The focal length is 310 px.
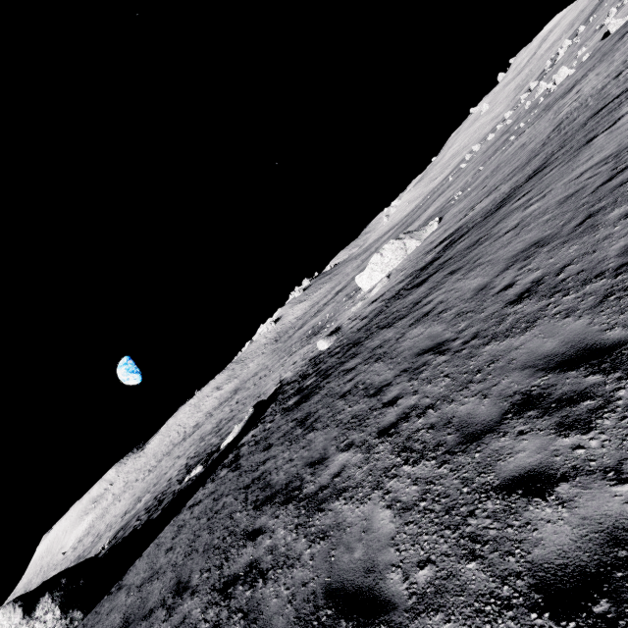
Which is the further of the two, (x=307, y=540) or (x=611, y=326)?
(x=307, y=540)

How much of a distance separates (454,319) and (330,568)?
6640mm

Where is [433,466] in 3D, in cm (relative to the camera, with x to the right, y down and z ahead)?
(174, 223, 459)

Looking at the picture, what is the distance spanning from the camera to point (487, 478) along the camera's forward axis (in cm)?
375

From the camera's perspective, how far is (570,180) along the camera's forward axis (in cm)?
1077

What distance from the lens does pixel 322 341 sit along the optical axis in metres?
23.3

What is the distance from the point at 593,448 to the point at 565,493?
546 millimetres

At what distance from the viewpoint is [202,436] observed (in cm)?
4509

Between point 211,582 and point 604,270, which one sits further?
point 211,582

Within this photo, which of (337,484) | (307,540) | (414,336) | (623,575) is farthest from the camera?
(414,336)

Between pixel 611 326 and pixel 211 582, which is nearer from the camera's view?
pixel 611 326

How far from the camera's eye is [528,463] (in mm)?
3510

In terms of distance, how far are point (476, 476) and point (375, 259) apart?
26495 millimetres

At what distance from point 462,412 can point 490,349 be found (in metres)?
1.64

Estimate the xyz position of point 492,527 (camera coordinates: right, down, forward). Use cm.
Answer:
(183, 219, 323)

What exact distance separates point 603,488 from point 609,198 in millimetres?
7719

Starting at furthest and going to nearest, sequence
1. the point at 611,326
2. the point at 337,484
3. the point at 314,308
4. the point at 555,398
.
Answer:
the point at 314,308, the point at 337,484, the point at 611,326, the point at 555,398

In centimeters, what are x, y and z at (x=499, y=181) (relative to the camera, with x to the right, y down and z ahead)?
(1315, -940, 2220)

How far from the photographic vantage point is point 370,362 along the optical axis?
11.3 meters

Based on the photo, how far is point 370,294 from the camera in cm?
2641

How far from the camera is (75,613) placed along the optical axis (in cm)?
1061

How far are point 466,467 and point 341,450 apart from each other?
3.55 meters

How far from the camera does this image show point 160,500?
79.7 ft
